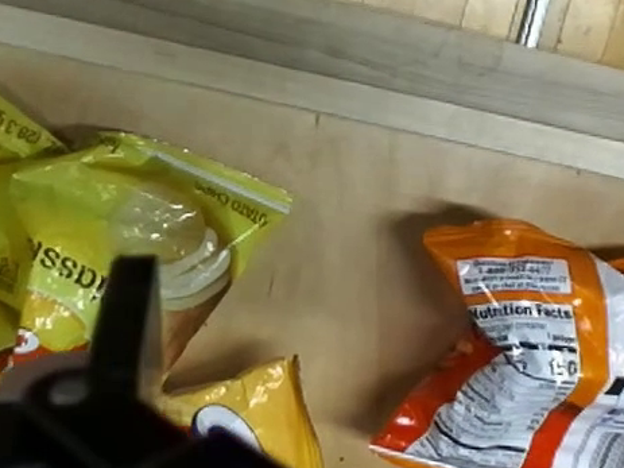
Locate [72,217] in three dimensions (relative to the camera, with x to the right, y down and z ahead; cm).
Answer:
(-8.3, -0.6, 33.6)

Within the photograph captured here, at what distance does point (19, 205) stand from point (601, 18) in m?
0.933

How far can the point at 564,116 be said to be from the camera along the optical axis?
0.287 meters

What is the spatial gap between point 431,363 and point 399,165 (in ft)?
0.288

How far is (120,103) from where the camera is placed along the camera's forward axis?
36.7cm

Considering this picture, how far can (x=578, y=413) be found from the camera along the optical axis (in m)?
0.382

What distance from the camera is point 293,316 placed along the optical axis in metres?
0.405

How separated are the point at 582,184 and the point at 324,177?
10.8 centimetres

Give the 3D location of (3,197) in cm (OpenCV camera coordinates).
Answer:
(-11.2, -1.3, 34.9)

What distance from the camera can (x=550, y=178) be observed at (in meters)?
0.407

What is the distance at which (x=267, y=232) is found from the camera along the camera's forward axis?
0.376 meters

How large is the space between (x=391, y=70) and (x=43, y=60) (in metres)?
0.148

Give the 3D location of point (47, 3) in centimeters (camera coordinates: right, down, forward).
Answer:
(-7.0, -6.1, 25.3)

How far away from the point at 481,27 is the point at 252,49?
885 mm

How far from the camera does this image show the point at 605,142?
301 millimetres

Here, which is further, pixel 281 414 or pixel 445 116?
pixel 281 414

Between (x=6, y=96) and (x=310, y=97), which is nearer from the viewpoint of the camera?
(x=310, y=97)

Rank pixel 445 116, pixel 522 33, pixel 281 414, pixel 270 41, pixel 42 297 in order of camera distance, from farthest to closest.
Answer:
pixel 281 414
pixel 522 33
pixel 42 297
pixel 445 116
pixel 270 41

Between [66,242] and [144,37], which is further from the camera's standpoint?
[66,242]

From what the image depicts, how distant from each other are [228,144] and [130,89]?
0.044 metres

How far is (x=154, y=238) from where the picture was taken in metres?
0.346

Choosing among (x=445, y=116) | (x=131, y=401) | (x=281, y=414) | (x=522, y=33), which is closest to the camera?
(x=131, y=401)

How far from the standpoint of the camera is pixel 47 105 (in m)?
0.361
